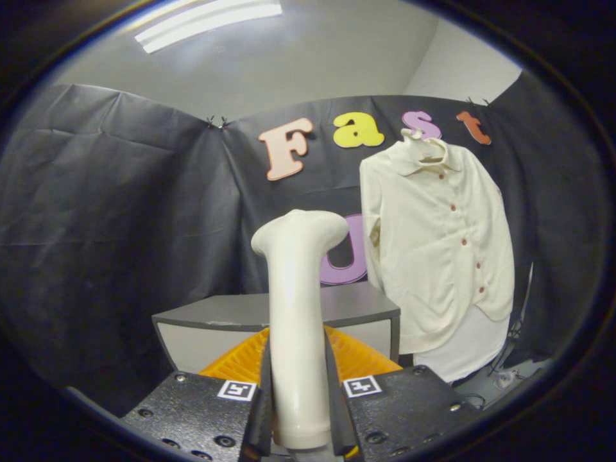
Calculate the distance from the worktop near column 244, row 314 to the spot at column 300, row 180.
Answer: Approx. 69.0 cm.
the depth at the spot at column 387, row 189?
Answer: Approx. 48.8 cm.
In terms of distance from the camera, by what margin does the spot at column 257, row 186 exceed the worktop near column 244, row 314?
Answer: Approx. 54.0 cm.
Work out which of the spot at column 428, row 253 and the spot at column 300, row 180 is closer to the camera.
Answer: The spot at column 428, row 253.
what depth is the spot at column 319, row 172 at
Answer: Approx. 88.8 cm.
Quick one: depth of the spot at column 176, row 323?
Answer: Approx. 32.4 cm.
In three-dimensional space, how far apart are the spot at column 387, row 189 and the spot at column 428, row 253?
Answer: Approx. 20.4 cm.
depth of the spot at column 375, row 272
Answer: Approx. 49.2 cm.
